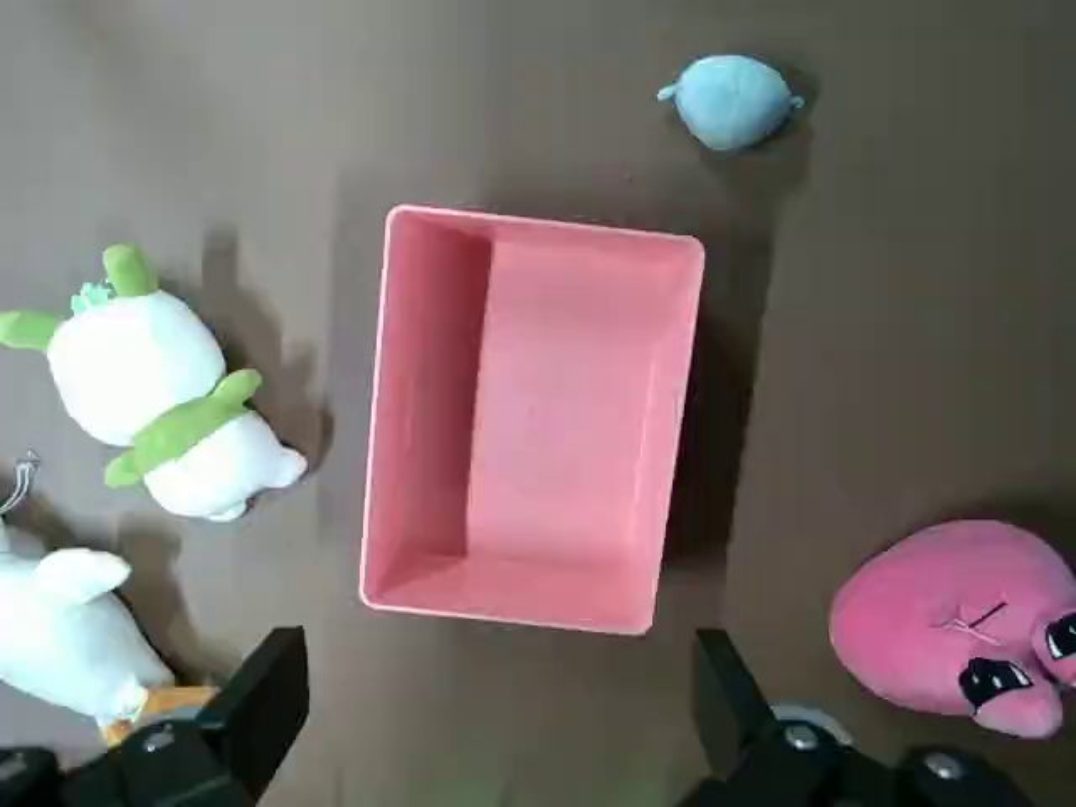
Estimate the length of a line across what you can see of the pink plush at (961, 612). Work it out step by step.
Physical span ≈ 17.0 cm
Opposite edges: (936, 711), (985, 522)
Span in the image = √((985 − 936)² + (711 − 522)²) = 195 px
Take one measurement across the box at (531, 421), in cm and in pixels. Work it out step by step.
Physical span ≈ 24.5 cm
Opposite edges: (372, 405), (676, 436)
Span in the image = √((676 − 372)² + (436 − 405)²) = 306 px
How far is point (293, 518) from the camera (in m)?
0.626
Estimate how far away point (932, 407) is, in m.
0.599
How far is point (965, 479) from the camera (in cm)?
60.8
